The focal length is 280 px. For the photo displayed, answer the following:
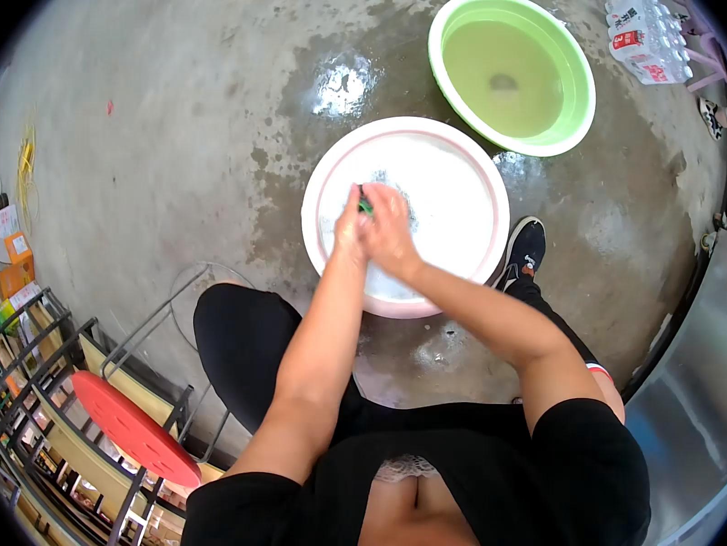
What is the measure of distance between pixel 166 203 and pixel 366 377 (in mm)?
731

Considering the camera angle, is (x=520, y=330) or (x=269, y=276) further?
(x=269, y=276)

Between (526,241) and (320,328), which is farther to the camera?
(526,241)

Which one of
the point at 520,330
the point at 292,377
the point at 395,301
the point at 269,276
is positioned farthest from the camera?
the point at 269,276

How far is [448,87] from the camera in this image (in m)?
0.363

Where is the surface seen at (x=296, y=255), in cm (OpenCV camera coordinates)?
(-15.2, -4.0, 62.4)

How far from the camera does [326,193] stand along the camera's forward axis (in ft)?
1.577

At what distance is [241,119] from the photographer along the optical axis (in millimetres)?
501

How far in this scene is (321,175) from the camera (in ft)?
1.396

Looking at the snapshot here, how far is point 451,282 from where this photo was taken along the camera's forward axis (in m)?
0.356

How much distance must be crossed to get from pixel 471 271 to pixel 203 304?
0.458 m

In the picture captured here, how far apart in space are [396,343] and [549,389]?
1.630ft

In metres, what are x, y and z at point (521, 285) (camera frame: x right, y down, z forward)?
(0.321, 0.023, 0.501)

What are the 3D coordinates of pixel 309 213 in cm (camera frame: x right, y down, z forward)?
(-8.9, -9.9, 45.4)

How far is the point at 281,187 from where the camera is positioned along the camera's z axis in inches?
22.14

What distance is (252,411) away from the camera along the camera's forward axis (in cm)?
40.4

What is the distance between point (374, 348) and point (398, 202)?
0.438 metres

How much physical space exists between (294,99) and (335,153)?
219 mm

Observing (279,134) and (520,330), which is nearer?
(520,330)

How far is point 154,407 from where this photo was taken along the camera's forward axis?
0.705 meters

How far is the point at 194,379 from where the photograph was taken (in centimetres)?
83.5

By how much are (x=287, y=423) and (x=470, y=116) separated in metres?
0.504

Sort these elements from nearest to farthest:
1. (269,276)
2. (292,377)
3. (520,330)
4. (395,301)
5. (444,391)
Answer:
(520,330) < (292,377) < (395,301) < (269,276) < (444,391)
